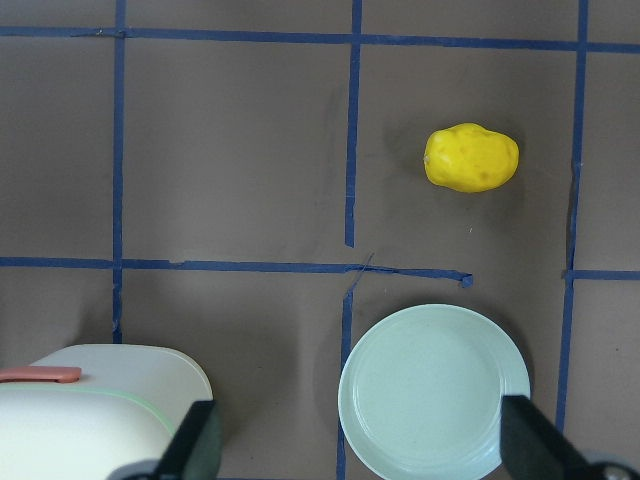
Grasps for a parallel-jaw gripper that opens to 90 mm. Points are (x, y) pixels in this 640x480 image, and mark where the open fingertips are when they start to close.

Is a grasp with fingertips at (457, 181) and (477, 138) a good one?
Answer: No

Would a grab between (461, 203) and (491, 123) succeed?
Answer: Yes

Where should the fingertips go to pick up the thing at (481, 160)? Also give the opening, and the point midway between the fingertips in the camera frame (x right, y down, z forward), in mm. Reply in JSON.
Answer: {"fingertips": [[454, 201], [480, 117]], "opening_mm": 85, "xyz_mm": [139, -76, 456]}

